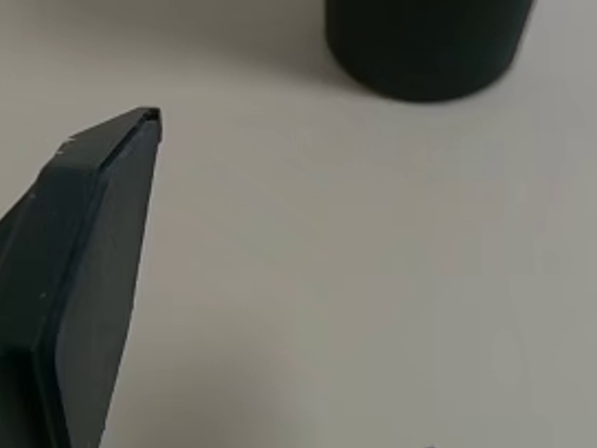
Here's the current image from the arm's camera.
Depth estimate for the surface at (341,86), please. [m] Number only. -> 0.254
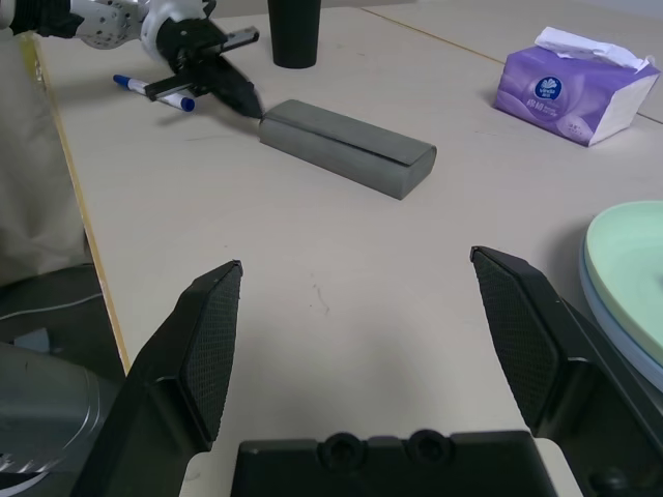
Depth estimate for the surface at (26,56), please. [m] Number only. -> 0.896
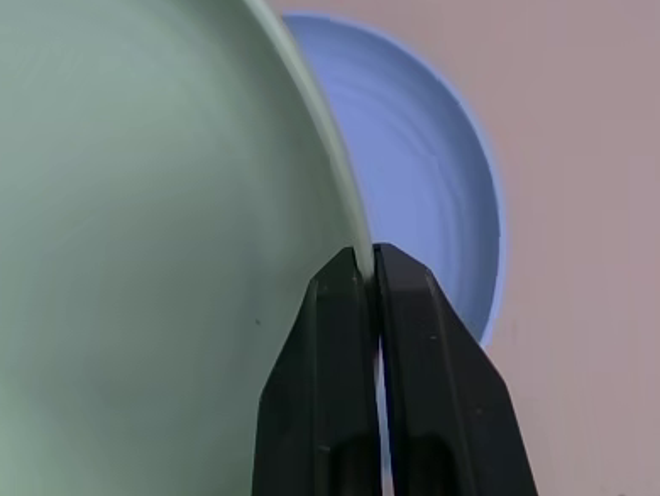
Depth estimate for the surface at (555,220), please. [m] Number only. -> 0.234
